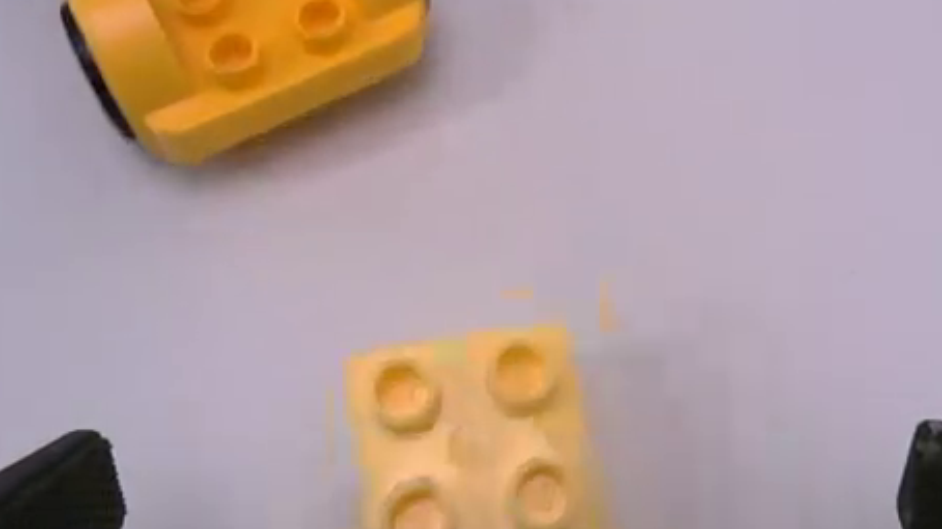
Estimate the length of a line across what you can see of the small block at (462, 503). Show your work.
Physical size ≈ 3.0 cm
Endpoints: (360, 511), (600, 493)
Apparent size = √((600 − 360)² + (511 − 493)²) = 241 px
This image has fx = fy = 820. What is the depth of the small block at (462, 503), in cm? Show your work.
Depth = focal length × physical size / apparent size = 820 × 3.0 / 241 = 10.2 cm
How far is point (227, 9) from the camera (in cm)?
14.3
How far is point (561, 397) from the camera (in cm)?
10.7
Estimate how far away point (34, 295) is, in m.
0.140
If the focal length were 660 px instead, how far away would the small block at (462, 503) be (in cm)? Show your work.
Depth = focal length × physical size / apparent size = 660 × 3.0 / 241 = 8.2 cm
